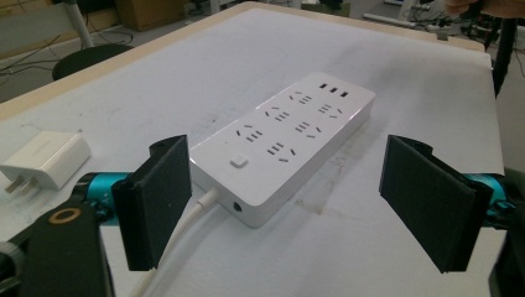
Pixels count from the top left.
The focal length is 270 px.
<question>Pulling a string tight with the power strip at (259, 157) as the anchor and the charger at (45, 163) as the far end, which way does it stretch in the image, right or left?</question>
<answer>Left</answer>
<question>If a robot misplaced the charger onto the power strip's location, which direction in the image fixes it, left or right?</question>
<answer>Left</answer>
